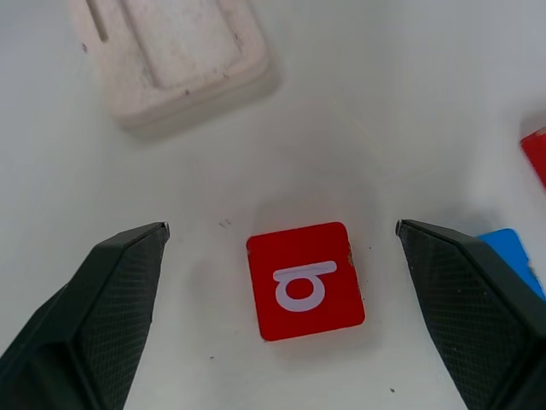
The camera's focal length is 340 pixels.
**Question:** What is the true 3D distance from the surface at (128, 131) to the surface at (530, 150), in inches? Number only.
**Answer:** 5.6

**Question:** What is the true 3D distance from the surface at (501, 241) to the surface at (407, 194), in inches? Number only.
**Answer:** 1.2

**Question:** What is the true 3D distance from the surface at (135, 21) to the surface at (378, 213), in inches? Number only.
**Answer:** 4.4

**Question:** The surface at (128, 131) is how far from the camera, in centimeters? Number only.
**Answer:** 12.6

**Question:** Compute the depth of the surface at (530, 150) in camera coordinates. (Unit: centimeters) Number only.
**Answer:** 11.4

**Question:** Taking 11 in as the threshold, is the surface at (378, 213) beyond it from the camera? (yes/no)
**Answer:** No

